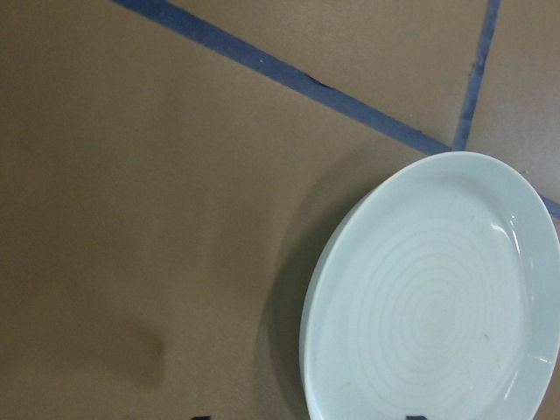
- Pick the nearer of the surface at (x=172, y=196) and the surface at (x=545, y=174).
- the surface at (x=172, y=196)
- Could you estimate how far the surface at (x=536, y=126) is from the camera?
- 26.3 centimetres
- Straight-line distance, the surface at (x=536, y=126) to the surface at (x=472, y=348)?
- 14.8 centimetres
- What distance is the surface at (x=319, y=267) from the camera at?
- 18.2 centimetres
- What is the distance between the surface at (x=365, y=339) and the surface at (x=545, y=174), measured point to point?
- 17.3 centimetres
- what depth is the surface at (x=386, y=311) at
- 21.2 centimetres
